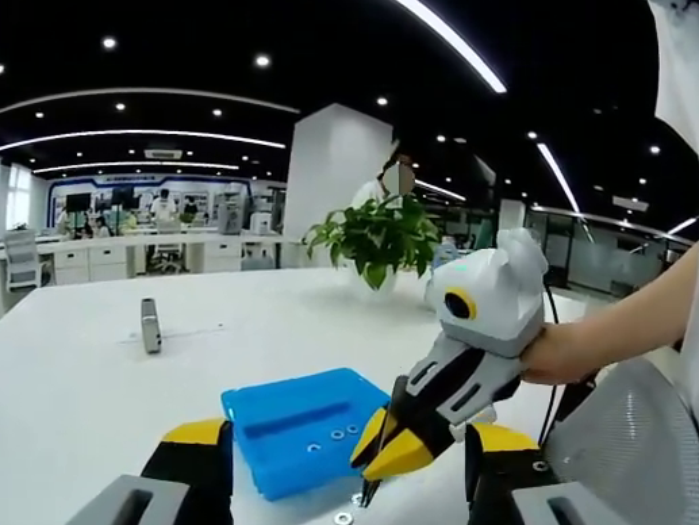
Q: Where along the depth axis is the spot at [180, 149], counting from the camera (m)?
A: approximately 4.50 m
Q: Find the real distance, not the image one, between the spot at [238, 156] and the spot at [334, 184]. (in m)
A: approximately 2.89 m
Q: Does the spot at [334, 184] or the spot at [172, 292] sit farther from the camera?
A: the spot at [334, 184]
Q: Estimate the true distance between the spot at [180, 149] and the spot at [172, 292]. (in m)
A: approximately 5.19 m
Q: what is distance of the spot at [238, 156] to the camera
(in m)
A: approximately 4.87 m
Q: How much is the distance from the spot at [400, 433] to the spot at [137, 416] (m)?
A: approximately 0.31 m
